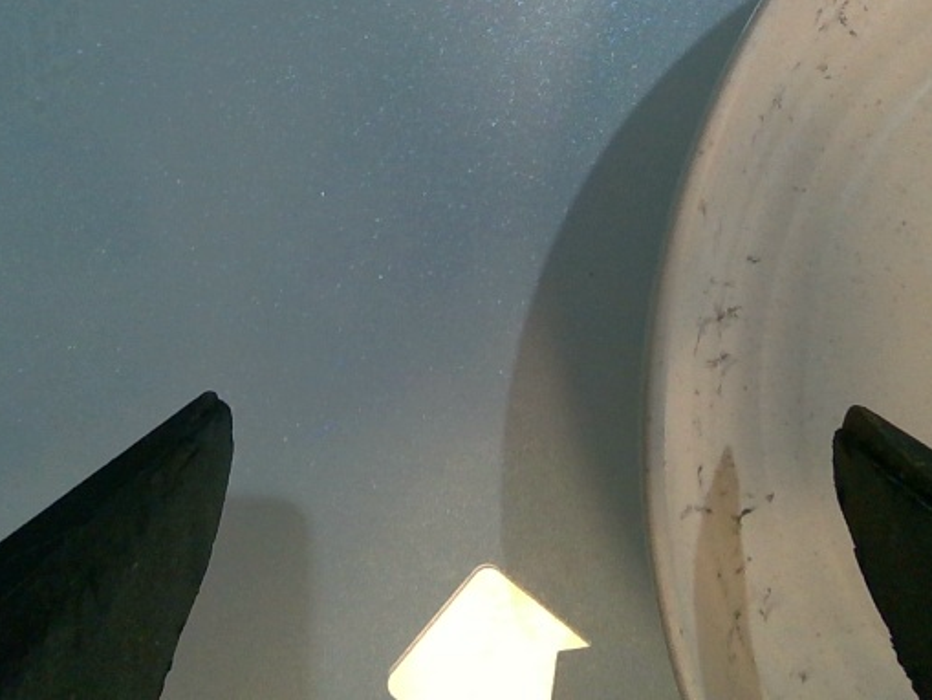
### left or right of the gripper, the plate at (866,281)? Tell me briefly.
Right for the plate at (866,281).

### Forward gap along the approach axis between gripper tips and the plate at (866,281)? Tell me briefly.
3.3 cm along the approach axis.

### Tell me the up/down offset of the plate at (866,281) relative to the end effector's line of sight in the wrist image. Tell me briefly.
0.3 cm up in the wrist view.

